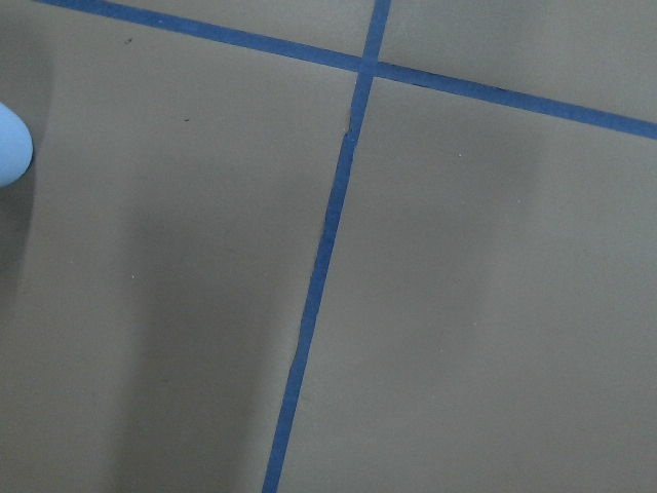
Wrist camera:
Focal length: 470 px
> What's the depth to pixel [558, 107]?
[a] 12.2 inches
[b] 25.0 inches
a
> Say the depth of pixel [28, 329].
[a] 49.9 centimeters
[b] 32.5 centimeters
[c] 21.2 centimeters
b
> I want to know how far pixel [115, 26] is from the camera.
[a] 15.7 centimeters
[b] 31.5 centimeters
b
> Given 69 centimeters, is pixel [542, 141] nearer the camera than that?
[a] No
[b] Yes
b
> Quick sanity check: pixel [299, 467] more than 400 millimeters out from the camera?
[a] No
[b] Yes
a
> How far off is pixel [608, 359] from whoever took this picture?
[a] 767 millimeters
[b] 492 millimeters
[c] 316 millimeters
c
